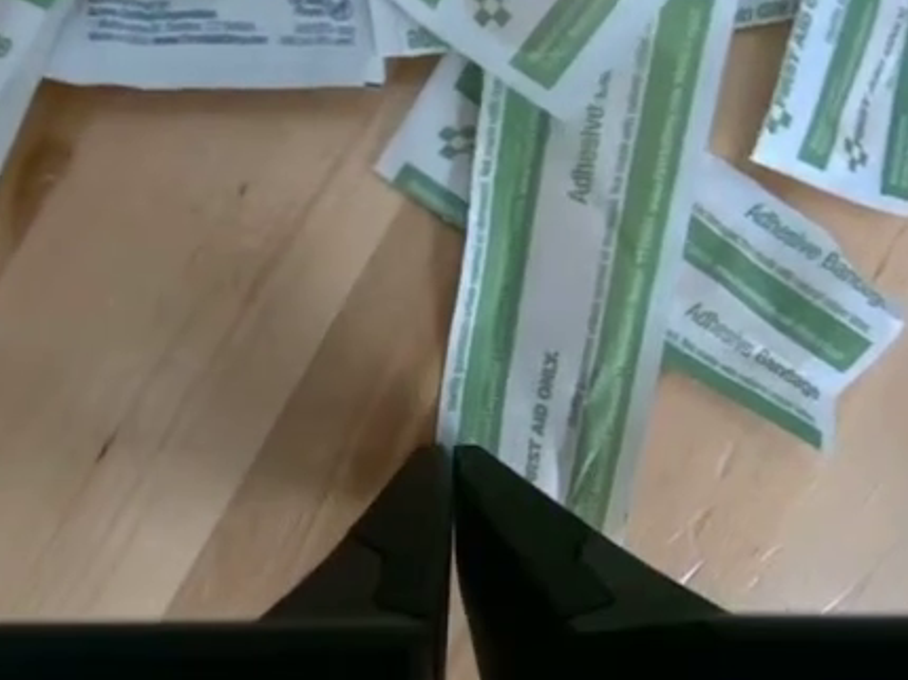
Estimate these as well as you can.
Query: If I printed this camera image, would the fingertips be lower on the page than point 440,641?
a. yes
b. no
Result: b
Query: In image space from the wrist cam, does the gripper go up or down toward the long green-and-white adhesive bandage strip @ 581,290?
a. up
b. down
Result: a
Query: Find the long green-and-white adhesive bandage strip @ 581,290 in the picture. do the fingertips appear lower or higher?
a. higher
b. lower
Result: b
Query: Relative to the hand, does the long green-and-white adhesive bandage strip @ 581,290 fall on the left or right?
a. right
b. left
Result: a
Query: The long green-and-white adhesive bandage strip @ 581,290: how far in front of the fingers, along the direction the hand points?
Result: 10 mm
